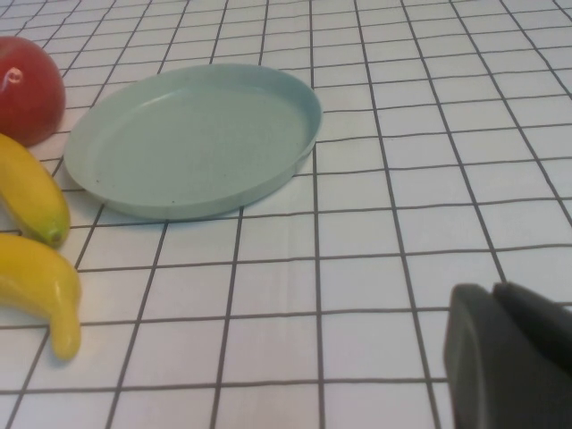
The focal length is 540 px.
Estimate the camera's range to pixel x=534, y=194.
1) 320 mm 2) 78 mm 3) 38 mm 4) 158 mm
1
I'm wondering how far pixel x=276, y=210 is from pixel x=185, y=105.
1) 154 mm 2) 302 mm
1
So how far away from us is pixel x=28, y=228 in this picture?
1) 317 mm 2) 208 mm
1
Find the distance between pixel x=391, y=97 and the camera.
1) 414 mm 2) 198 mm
1
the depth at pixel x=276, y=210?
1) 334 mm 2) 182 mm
1
